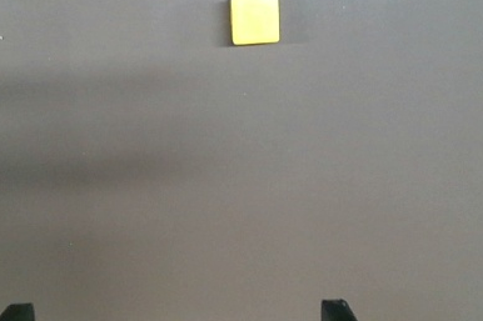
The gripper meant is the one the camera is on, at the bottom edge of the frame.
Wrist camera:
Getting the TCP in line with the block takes 6 centimetres to the right and 15 centimetres up.
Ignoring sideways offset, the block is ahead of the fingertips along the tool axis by 37 centimetres.
